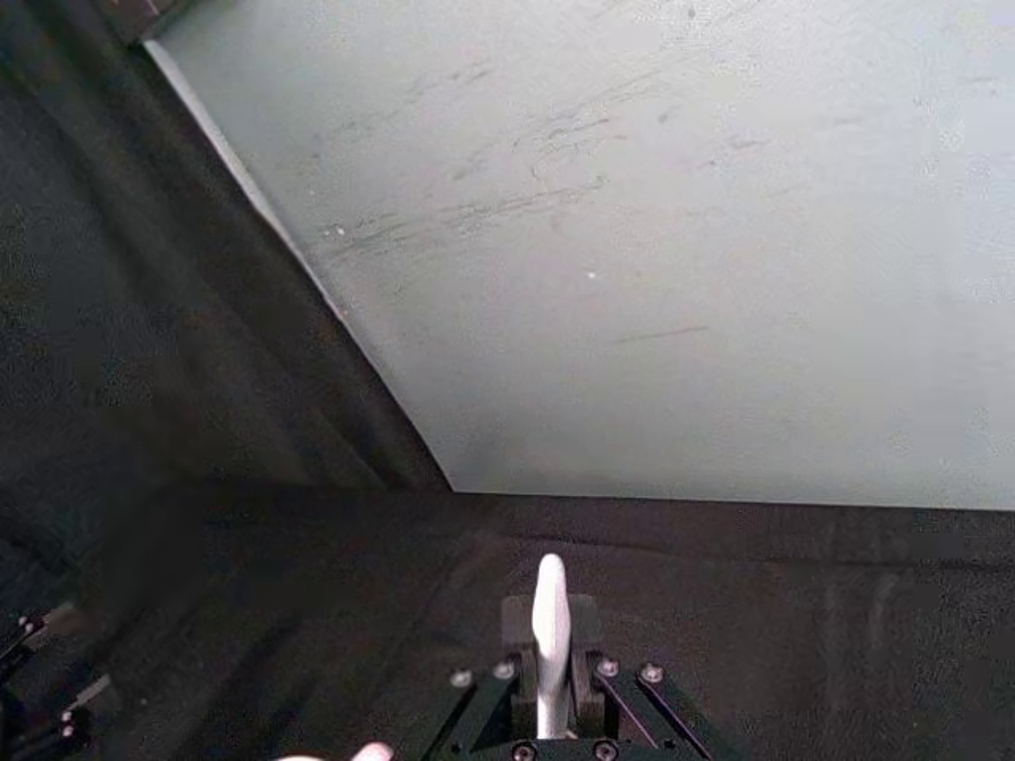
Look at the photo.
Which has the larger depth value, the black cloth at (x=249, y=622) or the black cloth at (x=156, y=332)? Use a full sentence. Of the black cloth at (x=249, y=622) and the black cloth at (x=156, y=332), the more remote from the camera is the black cloth at (x=156, y=332).
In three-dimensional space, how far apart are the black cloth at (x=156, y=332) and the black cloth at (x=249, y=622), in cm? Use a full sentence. From the black cloth at (x=156, y=332) to the black cloth at (x=249, y=622) it is 47.6 cm.
